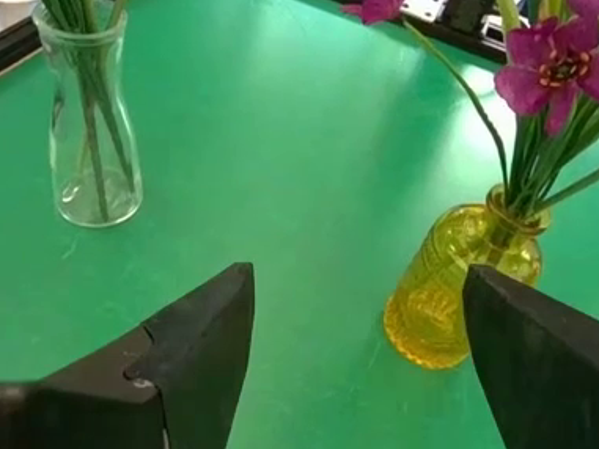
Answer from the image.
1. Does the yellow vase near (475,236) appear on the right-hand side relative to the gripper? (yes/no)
yes
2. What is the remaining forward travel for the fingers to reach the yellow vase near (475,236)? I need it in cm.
14.7 centimeters
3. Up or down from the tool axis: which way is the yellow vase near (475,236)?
down
